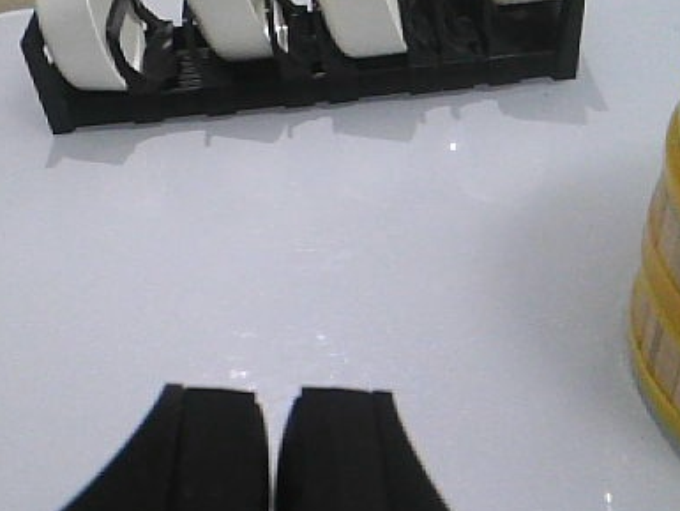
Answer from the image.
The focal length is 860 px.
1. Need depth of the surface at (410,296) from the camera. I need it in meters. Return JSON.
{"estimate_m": 0.511}
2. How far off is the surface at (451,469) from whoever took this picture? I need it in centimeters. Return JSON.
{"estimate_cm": 42.5}
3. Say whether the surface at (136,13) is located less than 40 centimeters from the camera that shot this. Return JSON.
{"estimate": false}
